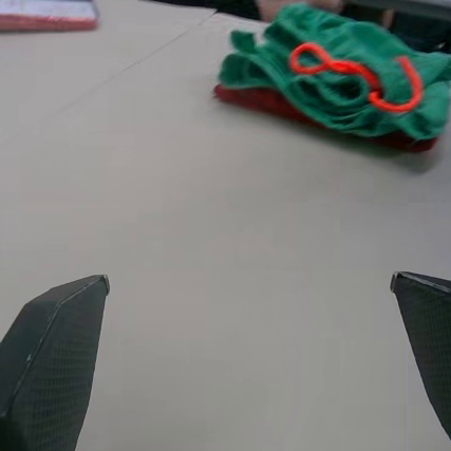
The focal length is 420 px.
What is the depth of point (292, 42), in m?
0.435
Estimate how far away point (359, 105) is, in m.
0.388
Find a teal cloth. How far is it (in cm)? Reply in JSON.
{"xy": [330, 97], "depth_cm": 39.7}
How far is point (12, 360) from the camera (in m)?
0.061
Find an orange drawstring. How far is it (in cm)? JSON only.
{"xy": [327, 63], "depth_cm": 40.1}
